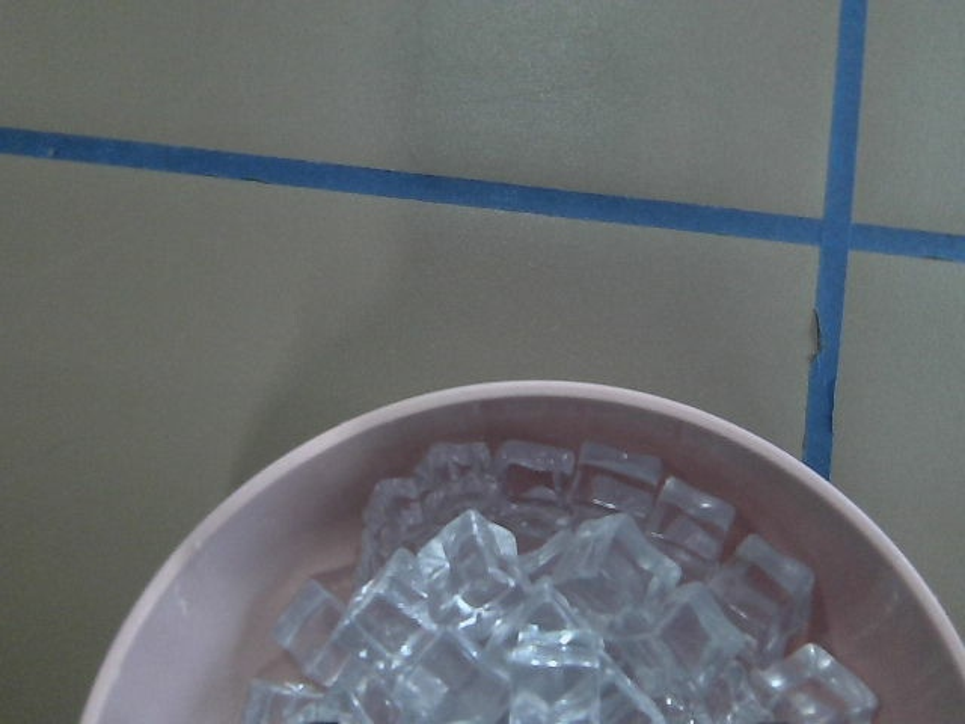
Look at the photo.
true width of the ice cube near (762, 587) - 0.027 meters.
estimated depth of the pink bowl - 0.175 meters.
